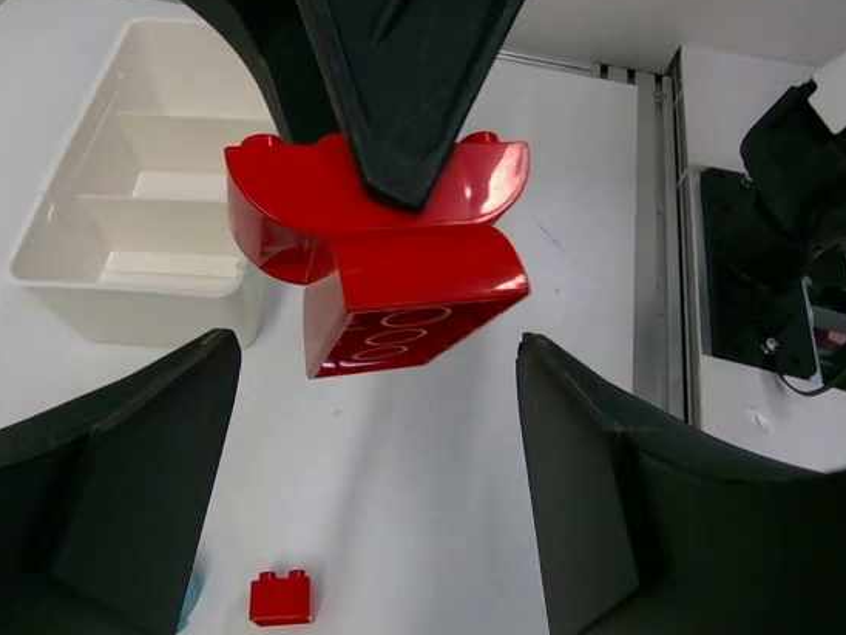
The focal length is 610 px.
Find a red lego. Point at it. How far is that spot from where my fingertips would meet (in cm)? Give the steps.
Where the fingertips would meet: at (367, 350), depth ≈ 14.9 cm
Red lego: at (280, 600), depth ≈ 31.5 cm
Ahead = object depth − fingertip depth = 31.5 − 14.9 = 16.6 cm
Right of the fingertips ≈ -5.3 cm
Down from the fingertips ≈ 15.0 cm
Straight-line distance = √(ahead² + right² + down²) = √(16.6² + (-5.3)² + 15.0²) = 23.0 cm
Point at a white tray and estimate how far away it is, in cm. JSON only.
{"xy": [125, 249], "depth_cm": 47.0}
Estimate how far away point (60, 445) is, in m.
0.078
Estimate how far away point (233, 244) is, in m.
0.461
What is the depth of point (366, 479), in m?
0.381
